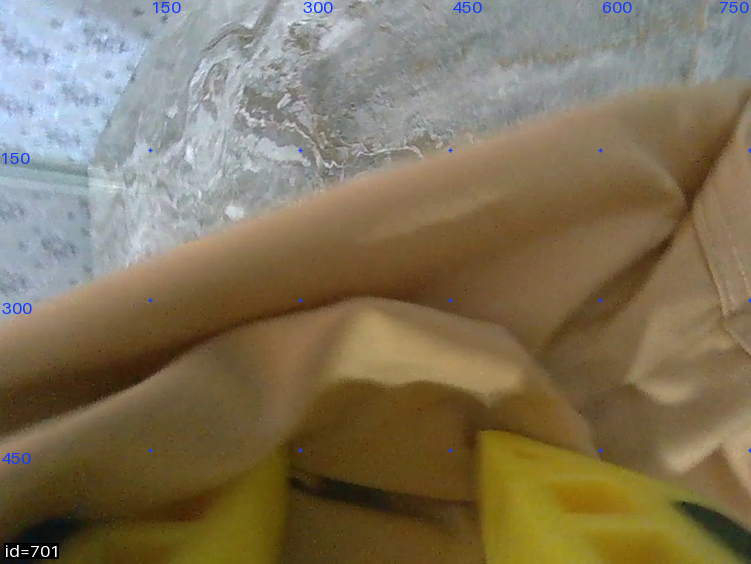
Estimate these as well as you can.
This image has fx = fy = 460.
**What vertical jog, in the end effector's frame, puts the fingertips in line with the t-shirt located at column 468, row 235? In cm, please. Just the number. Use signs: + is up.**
3.6

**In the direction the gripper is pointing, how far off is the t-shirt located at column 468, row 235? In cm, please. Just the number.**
3.4

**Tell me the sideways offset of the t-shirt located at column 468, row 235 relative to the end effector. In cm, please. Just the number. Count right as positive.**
2.1

